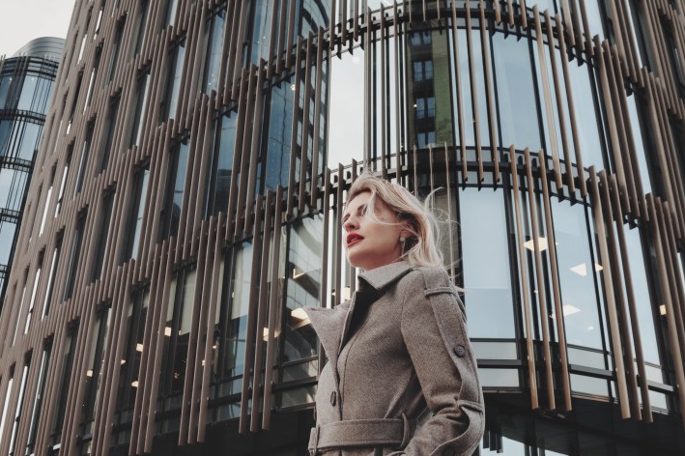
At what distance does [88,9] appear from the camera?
27797mm

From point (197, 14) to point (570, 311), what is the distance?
12267 millimetres

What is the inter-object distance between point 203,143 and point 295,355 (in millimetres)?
6150

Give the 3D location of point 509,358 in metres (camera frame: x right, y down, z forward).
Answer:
(2.61, 2.05, 11.61)

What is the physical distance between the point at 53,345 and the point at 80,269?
196cm

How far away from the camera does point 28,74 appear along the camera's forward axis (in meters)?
44.1

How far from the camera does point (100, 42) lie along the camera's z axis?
24621mm

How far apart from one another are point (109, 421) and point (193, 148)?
6.11 m

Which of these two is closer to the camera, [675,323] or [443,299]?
[443,299]

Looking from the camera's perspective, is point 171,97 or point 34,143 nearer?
point 171,97

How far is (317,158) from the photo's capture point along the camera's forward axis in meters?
14.5

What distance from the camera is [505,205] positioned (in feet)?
42.4

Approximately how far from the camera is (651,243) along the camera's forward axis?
540 inches

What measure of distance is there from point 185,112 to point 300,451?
8.53 metres

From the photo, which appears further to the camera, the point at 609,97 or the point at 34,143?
the point at 34,143

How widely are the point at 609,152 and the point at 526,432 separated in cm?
553

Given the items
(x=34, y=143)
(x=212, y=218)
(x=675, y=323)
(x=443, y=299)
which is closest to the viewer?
(x=443, y=299)

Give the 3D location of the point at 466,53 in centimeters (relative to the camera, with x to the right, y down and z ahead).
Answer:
(236, -333, 1439)

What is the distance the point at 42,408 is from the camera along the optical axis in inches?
678

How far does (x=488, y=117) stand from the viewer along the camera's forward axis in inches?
539

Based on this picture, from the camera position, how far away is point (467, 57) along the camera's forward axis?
14350 mm

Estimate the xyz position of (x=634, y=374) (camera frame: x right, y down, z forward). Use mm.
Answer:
(4577, 2297, 11598)

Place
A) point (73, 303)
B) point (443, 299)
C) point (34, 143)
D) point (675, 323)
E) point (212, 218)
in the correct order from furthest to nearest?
point (34, 143)
point (73, 303)
point (212, 218)
point (675, 323)
point (443, 299)
